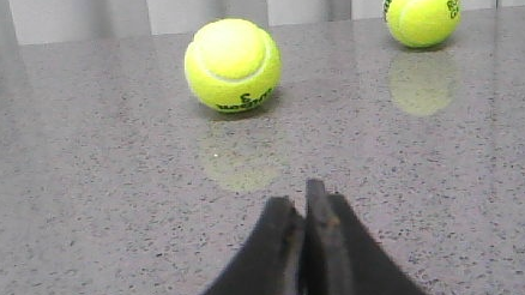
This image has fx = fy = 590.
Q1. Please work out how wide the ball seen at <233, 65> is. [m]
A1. 0.068 m.

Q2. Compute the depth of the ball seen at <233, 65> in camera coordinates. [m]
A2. 0.396 m.

